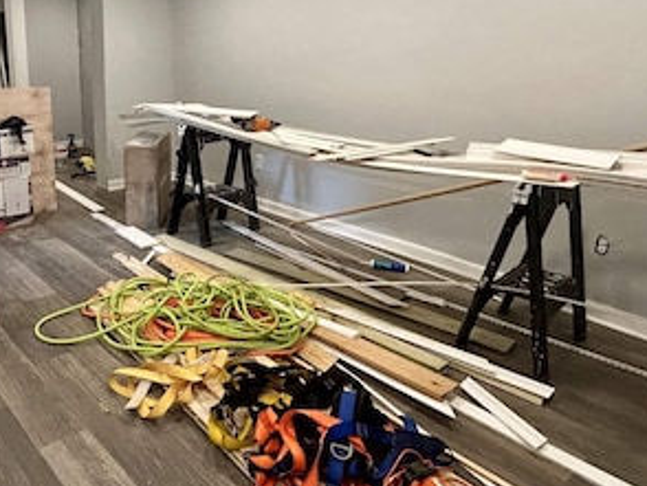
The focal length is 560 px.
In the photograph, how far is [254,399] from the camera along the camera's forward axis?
84.4 inches

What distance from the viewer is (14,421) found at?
2010 millimetres

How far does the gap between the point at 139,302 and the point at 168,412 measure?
838mm

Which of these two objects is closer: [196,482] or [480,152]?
[196,482]

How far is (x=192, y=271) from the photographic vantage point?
332 centimetres

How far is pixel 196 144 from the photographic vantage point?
3727 mm

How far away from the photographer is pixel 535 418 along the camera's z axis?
2488 millimetres

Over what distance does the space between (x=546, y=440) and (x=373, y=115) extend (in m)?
2.30

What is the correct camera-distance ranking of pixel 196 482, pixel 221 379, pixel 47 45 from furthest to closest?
pixel 47 45 → pixel 221 379 → pixel 196 482

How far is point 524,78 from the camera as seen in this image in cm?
331

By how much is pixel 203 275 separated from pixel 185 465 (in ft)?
4.65

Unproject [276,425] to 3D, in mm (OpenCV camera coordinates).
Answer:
(-187, 609, 1986)

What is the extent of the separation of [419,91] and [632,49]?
112 centimetres

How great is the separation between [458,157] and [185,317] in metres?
1.54

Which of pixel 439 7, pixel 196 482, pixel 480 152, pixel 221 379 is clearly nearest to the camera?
pixel 196 482

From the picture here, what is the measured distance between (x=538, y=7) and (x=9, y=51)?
5429 millimetres

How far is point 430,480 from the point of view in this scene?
1974 mm

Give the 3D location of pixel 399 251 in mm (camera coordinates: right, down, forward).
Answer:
(453, 36, 4021)

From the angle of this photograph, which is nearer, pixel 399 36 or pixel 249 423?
pixel 249 423

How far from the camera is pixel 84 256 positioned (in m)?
3.54

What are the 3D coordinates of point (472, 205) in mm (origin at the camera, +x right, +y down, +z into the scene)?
(832, -249, 3648)

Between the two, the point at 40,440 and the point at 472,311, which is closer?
the point at 40,440

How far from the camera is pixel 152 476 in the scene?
1892 millimetres
